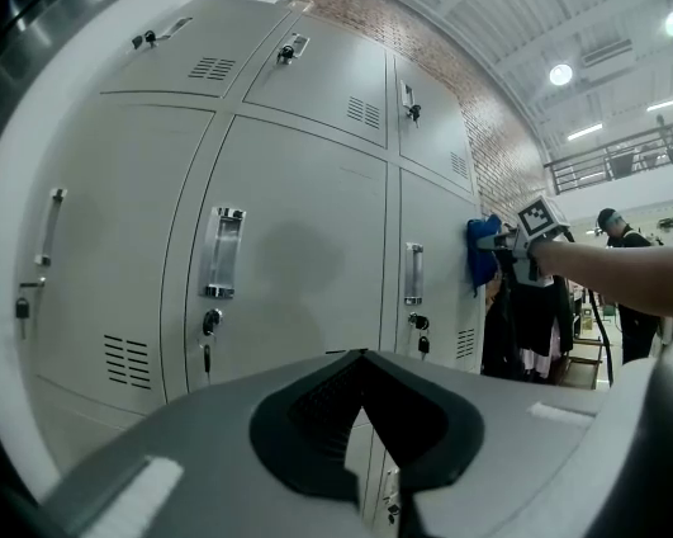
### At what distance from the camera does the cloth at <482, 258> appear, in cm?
About 36.3 centimeters

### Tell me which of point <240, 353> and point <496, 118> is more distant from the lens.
Point <496, 118>

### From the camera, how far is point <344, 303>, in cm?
About 26.4 centimeters

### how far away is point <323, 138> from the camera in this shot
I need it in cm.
About 27.1 centimeters

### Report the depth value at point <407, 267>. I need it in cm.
About 31.0 centimeters

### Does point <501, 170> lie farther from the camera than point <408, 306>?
Yes

